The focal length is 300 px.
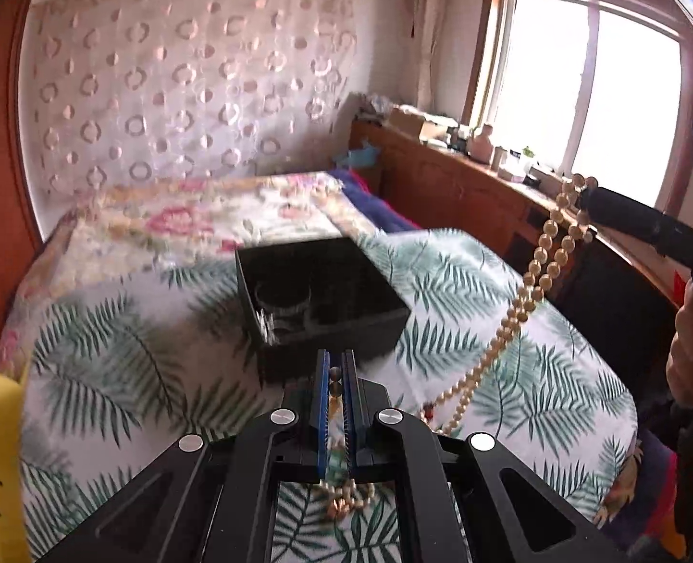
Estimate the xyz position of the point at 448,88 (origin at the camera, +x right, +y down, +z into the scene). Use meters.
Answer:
(0.752, -1.405, 1.725)

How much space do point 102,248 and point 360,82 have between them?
208.3 centimetres

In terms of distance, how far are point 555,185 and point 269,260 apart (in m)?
1.67

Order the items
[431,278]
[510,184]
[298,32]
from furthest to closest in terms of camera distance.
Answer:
[298,32] > [510,184] > [431,278]

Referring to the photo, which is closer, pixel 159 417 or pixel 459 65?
pixel 159 417

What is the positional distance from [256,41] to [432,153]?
4.460ft

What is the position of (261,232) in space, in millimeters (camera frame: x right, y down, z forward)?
(-284, -165, 958)

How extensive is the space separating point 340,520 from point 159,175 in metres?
2.12

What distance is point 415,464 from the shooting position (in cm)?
6.0

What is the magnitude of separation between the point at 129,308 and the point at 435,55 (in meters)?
2.40

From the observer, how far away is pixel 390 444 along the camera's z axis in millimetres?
70

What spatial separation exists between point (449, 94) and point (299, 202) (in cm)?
149.8

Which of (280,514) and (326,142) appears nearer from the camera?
(280,514)

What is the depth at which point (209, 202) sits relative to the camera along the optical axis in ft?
3.64

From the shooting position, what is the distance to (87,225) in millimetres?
777

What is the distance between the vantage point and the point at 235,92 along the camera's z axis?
5.109 feet

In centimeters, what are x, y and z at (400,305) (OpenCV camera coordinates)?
(4.7, 2.1, 25.6)

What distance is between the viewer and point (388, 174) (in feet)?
6.31

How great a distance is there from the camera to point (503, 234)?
130.5cm

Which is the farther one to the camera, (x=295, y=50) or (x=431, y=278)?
(x=295, y=50)

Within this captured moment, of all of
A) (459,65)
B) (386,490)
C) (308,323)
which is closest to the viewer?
(386,490)

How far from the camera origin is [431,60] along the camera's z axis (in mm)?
1678

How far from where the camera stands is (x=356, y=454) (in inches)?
2.66
